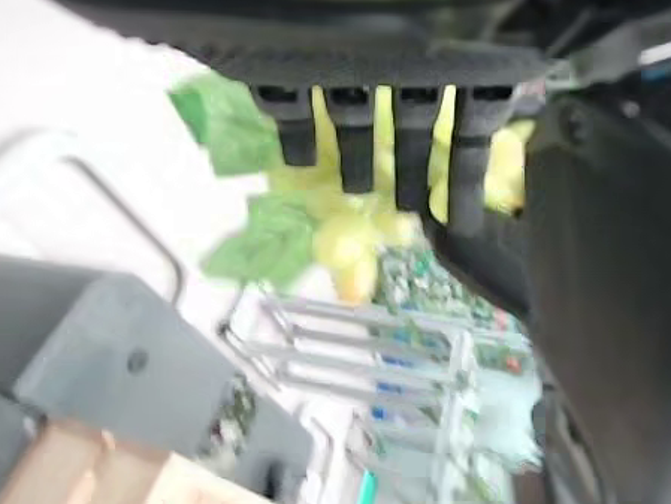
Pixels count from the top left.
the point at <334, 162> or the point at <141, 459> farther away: the point at <141, 459>
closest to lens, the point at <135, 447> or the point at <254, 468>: the point at <135, 447>
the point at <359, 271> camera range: 19.4 cm
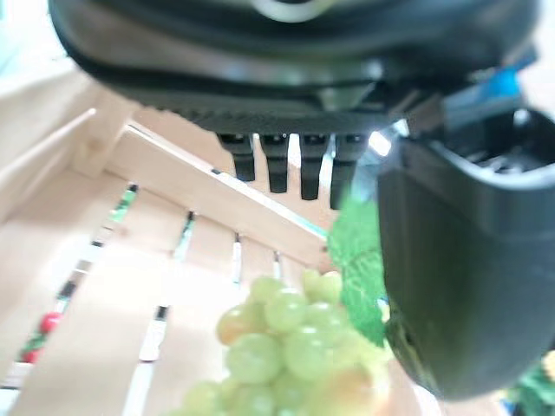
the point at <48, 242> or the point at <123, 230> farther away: the point at <123, 230>
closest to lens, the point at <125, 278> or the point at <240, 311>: the point at <240, 311>
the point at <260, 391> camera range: 11.2 cm
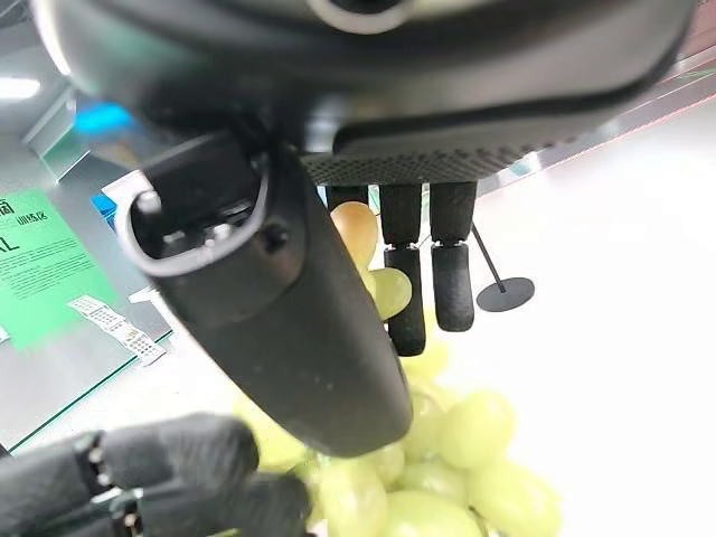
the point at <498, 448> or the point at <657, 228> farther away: the point at <657, 228>
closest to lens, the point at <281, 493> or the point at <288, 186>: the point at <288, 186>
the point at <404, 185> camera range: 12.5 cm
